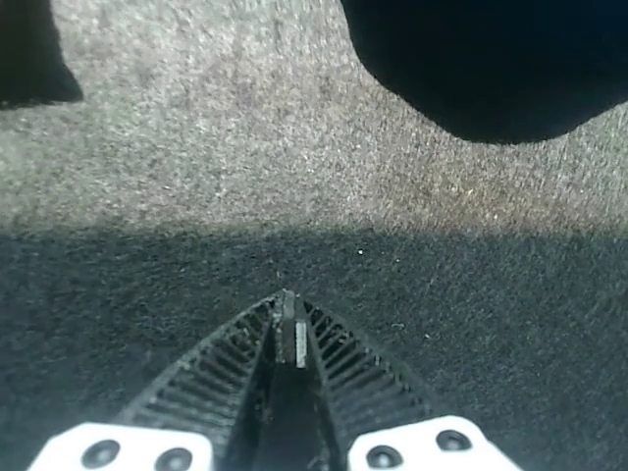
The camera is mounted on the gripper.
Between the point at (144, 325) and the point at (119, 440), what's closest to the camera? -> The point at (119, 440), by the look of it.
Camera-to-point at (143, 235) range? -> The point at (143, 235) sits about 13.2 cm away.
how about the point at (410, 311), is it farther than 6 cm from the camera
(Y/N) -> Y
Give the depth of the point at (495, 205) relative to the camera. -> 14.7 cm, roughly.
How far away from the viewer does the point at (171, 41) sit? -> 13.4 cm, roughly.
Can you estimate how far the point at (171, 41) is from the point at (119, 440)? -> I get 11.0 cm.
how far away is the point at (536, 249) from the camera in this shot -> 14.8 cm.
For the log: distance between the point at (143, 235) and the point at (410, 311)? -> It's about 8.5 cm.
